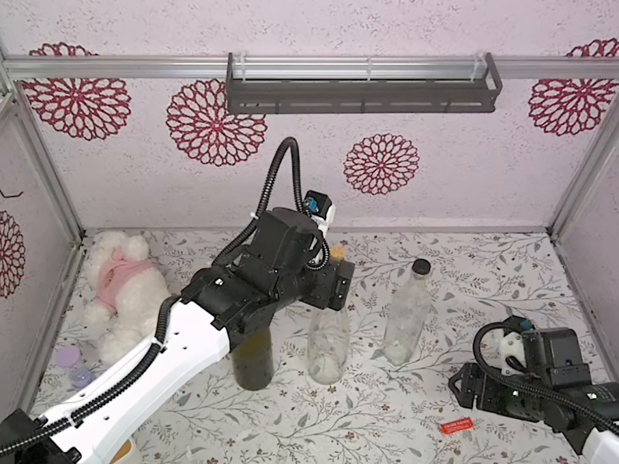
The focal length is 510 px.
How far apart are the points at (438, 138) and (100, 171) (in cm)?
75.2
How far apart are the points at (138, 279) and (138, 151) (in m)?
0.29
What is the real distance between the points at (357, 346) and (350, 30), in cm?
59.5
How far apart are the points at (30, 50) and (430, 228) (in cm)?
93.6
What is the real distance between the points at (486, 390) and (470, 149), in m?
0.60
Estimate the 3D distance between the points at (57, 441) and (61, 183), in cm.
87.3
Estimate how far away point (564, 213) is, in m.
1.22
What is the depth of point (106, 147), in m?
1.10
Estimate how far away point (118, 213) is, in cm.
123.4
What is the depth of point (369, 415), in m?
0.94
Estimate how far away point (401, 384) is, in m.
0.98
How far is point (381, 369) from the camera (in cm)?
100.2
